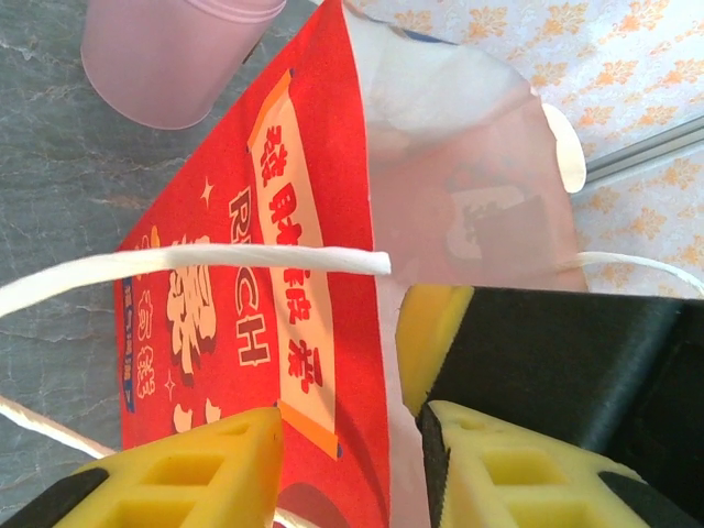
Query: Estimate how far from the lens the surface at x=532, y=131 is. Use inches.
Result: Maybe 7.1 inches.
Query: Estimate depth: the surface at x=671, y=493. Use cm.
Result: Maybe 6.9 centimetres.
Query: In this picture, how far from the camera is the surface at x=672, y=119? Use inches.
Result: Estimated at 27.7 inches.
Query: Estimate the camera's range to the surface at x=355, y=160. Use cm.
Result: It's about 10.5 centimetres away.
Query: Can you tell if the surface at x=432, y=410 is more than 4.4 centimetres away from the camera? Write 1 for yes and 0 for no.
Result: 1
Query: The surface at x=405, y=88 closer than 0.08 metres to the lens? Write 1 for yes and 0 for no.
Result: 0
